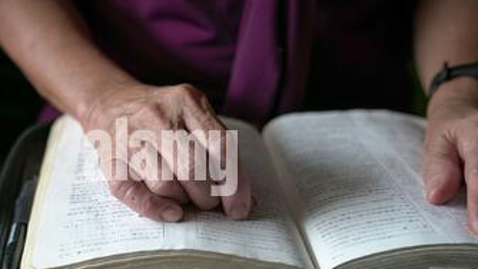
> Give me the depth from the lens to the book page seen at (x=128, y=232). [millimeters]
595mm
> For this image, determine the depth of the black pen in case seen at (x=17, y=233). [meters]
0.648m
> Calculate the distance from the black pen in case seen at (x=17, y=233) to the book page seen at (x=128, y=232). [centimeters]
8.3cm
